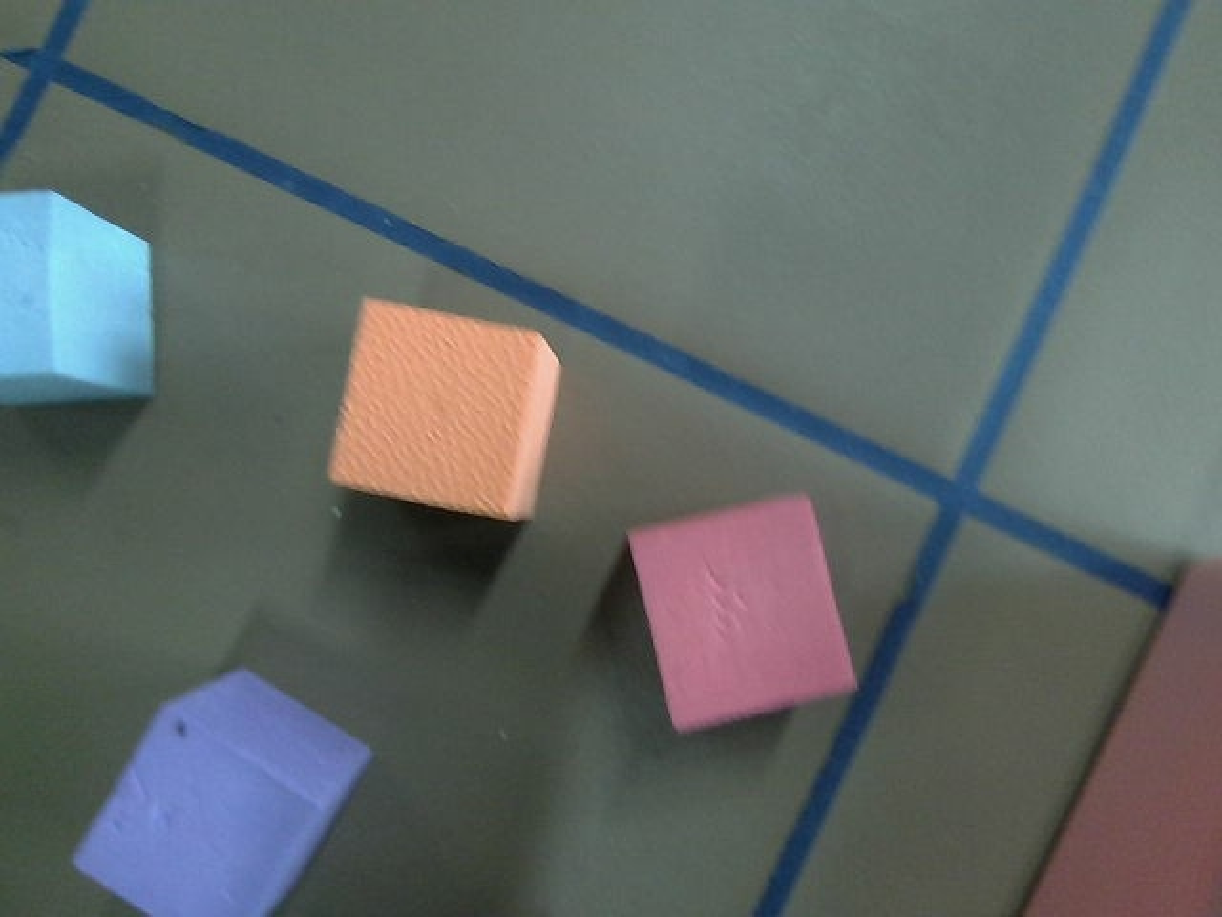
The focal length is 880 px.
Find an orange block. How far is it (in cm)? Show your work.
Pixel: (447, 405)
Edges: (428, 503), (465, 317)
Size in the image = √((465 − 428)² + (503 − 317)²) = 190 px
Actual size ≈ 6.1 cm
Distance from the camera = focal length × actual size ÷ size in the image = 880 × 6.1 ÷ 190 = 28.3 cm
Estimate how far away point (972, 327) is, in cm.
34.5
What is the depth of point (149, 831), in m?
0.28
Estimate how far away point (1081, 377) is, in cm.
34.3
